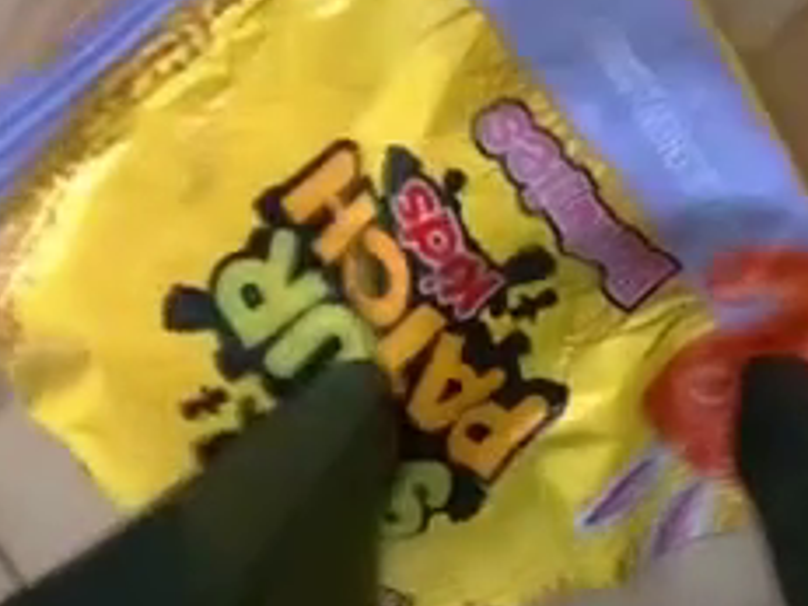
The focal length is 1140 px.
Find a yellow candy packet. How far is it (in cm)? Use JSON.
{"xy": [397, 145], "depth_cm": 9.9}
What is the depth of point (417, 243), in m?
0.10
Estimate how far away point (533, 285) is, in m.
0.10
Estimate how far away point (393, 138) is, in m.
0.10
